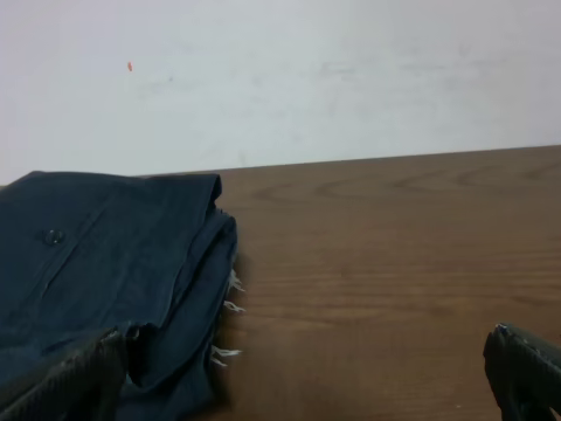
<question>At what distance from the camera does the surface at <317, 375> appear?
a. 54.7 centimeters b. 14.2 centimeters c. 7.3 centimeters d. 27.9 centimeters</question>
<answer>d.</answer>
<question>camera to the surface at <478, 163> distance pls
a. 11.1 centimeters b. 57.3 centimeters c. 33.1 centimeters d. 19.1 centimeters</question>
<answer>b.</answer>
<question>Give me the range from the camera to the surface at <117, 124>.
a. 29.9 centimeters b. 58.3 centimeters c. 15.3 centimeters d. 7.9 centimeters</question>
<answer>b.</answer>
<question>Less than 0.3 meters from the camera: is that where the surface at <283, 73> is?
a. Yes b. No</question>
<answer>b.</answer>
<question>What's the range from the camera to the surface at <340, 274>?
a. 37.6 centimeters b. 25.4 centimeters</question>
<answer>a.</answer>
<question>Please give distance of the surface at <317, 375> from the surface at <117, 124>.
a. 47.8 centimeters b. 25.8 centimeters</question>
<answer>a.</answer>
